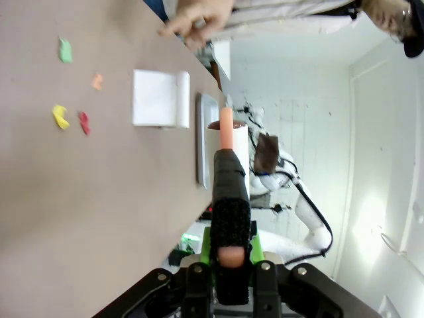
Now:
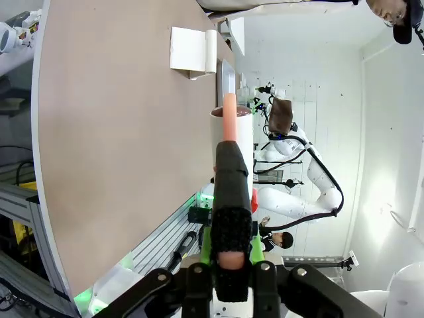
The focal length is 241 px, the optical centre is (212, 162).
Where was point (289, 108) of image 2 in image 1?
[275, 144]
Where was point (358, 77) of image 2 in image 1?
[347, 95]
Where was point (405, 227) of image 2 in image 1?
[395, 250]
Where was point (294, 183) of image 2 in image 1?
[282, 207]
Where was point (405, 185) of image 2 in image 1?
[395, 208]
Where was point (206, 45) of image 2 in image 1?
[176, 92]
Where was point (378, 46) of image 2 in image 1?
[369, 64]
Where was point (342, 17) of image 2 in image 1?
[333, 35]
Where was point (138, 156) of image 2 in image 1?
[93, 244]
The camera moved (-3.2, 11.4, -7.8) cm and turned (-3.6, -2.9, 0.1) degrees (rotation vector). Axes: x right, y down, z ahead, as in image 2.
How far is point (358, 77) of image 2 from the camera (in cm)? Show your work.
Match in image 1: (347, 95)
Lens distortion: too large to triangulate
Depth ≈ 334.1 cm
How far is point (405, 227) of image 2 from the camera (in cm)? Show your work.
Match in image 1: (395, 250)
Lens distortion: too large to triangulate
Depth ≈ 197.8 cm
